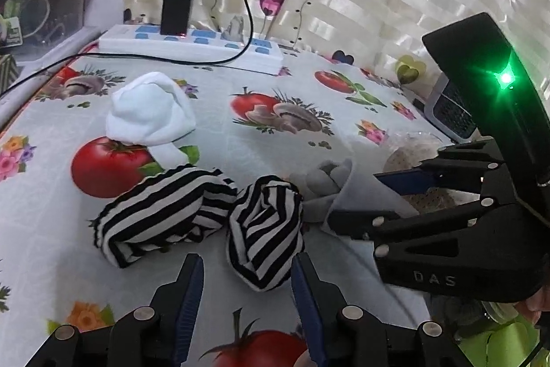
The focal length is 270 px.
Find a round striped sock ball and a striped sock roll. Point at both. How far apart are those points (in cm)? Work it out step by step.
Round striped sock ball: at (266, 235), depth ≈ 14.5 cm
Striped sock roll: at (162, 215), depth ≈ 13.3 cm
Difference in the image plane ≈ 5.4 cm
Depth difference = 14.5 - 13.3 = 1.2 cm
Distance = √(difference in the image plane² + depth difference²) = √(5.4² + 1.2²) = 5.5 cm
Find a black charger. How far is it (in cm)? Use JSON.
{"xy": [177, 11], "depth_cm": 29.2}
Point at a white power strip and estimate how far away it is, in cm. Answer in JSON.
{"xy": [193, 45], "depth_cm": 31.1}
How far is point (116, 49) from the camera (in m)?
0.299
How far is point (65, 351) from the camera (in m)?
0.056
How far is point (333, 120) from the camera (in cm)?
30.3
